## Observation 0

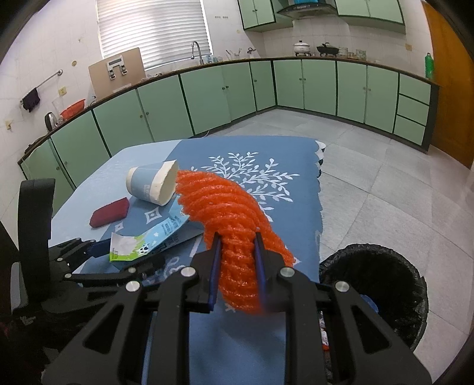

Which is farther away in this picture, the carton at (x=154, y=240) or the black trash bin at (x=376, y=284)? I'd go with the black trash bin.
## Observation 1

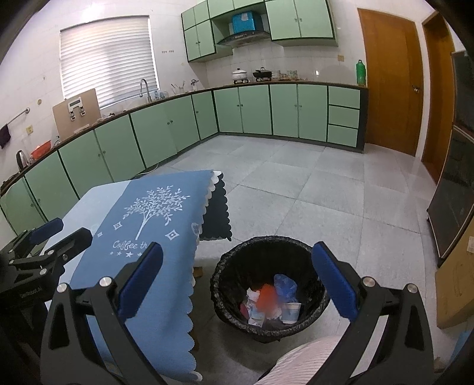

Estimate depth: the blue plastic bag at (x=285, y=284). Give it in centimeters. Depth: 58.5 centimetres.
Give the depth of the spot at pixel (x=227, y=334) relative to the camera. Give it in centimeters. Roughly 55.6 centimetres.
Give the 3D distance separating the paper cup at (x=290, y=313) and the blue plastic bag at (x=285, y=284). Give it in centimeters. Roughly 11.8 centimetres.
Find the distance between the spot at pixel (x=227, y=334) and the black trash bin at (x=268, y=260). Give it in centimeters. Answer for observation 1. ~35.3 centimetres
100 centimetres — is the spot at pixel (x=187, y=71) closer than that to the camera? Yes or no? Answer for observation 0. no
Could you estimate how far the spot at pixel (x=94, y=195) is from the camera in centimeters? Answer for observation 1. Somewhere near 57.5 centimetres.
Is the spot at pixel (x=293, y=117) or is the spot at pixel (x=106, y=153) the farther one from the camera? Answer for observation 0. The spot at pixel (x=293, y=117).
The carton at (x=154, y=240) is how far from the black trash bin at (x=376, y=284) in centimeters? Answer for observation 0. Straight line: 54.1 centimetres.
